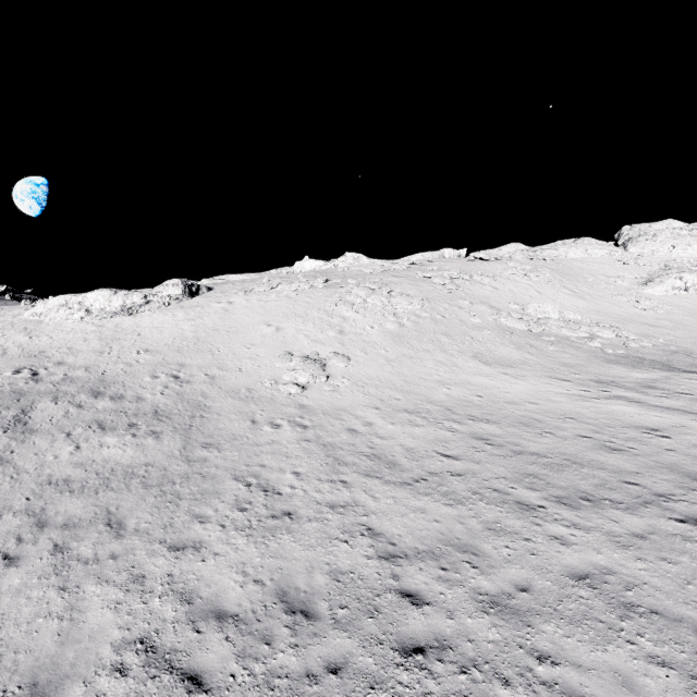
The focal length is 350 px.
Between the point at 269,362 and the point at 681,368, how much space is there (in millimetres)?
24927

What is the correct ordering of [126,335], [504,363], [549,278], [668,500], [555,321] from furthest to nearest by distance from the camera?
[549,278], [555,321], [126,335], [504,363], [668,500]

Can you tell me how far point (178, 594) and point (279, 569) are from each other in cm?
210

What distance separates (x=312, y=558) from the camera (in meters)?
8.20

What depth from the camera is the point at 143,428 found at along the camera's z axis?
14383 millimetres

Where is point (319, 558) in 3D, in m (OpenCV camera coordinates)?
(-0.68, 4.93, 8.20)

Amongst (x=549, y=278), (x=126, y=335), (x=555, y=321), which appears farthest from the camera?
(x=549, y=278)

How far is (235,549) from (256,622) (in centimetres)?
204

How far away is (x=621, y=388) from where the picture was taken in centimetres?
1817

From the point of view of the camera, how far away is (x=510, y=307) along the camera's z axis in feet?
100

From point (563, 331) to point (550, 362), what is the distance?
20.6ft

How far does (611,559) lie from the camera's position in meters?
7.93

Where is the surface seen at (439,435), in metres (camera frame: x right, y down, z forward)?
(3.66, 3.48, 14.01)

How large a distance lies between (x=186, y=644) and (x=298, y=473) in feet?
18.2

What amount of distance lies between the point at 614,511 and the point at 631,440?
5.06 metres

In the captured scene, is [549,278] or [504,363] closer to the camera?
[504,363]

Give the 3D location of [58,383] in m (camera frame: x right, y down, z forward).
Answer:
(-14.99, 1.83, 18.00)

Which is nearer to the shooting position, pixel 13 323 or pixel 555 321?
pixel 555 321

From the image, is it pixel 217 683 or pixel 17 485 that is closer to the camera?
pixel 217 683

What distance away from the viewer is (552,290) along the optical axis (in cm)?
3656

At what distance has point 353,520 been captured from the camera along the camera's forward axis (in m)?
9.41

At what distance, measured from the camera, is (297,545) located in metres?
8.59

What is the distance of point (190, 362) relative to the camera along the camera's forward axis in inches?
835
